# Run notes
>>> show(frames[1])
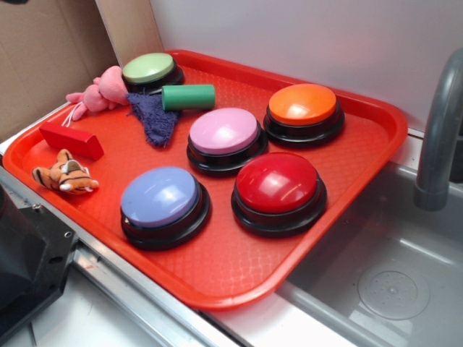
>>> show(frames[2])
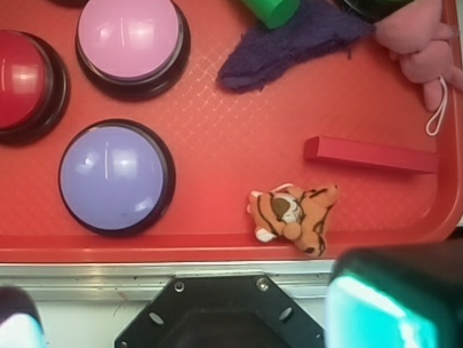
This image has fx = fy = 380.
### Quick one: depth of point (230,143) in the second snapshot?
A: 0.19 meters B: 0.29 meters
B

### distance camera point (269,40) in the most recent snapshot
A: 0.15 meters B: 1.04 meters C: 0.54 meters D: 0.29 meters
D

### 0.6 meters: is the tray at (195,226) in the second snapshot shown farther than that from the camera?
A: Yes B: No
B

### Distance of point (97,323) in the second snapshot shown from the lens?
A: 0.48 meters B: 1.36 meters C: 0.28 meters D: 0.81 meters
C

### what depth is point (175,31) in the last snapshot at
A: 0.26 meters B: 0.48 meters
A

